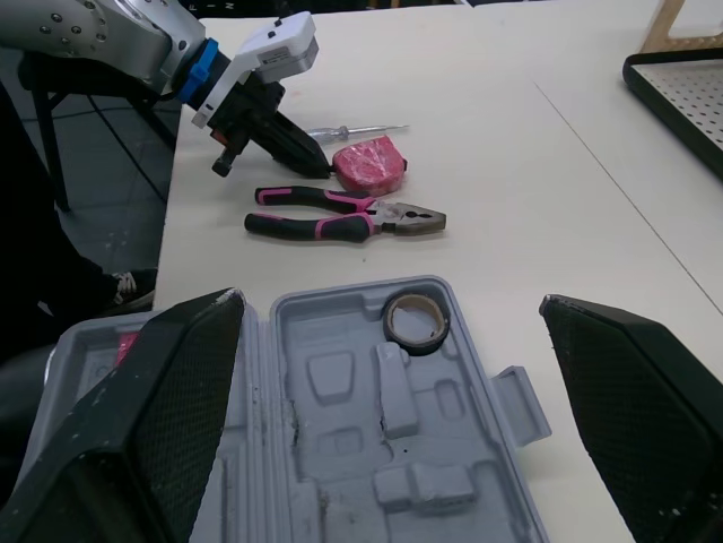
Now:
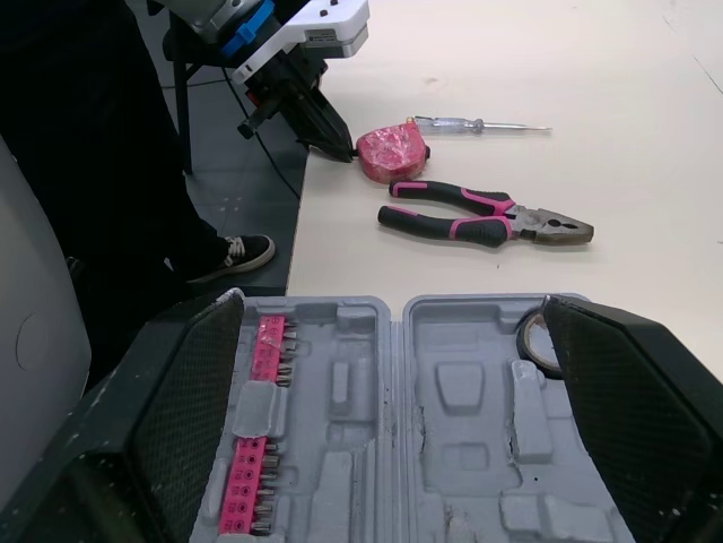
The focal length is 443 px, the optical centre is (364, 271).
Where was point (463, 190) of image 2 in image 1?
[326, 192]
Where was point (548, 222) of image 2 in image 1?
[406, 214]
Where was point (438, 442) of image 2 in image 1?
[312, 433]
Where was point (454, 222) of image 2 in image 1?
[318, 222]
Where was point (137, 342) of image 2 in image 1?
on the gripper
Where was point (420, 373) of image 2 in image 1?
[291, 370]
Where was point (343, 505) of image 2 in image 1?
[215, 512]
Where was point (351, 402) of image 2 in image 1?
hidden
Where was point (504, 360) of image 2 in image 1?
[372, 345]
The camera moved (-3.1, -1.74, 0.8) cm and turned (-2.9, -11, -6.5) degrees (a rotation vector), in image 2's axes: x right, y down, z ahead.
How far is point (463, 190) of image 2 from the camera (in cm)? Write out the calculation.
Match in image 1: (326, 192)
Lens distortion: small
With the camera's turn undone = (326, 192) rotated by (2.9, 11, 6.5) degrees = (422, 169)
Shift in x = 422 - 463 = -41 px
Pixels from centre = 422 - 364 = 58 px
Depth = (focal length * move right - pixels from centre * move ahead) / shift = (443 * (-3.1) - 58 * 0.8) / (-41) = (-1373.3 - 46.4) / (-41) = -1419.7 / (-41) = 34.6 cm
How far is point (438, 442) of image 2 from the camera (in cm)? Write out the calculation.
Match in image 1: (312, 433)
Lens distortion: small
With the camera's turn undone = (312, 433) rotated by (2.9, 11, 6.5) degrees = (381, 405)
Shift in x = 381 - 438 = -57 px
Pixels from centre = 381 - 364 = 17 px
Depth = (focal length * move right - pixels from centre * move ahead) / shift = (443 * (-3.1) - 17 * 0.8) / (-57) = (-1373.3 - 13.6) / (-57) = -1386.9 / (-57) = 24.3 cm
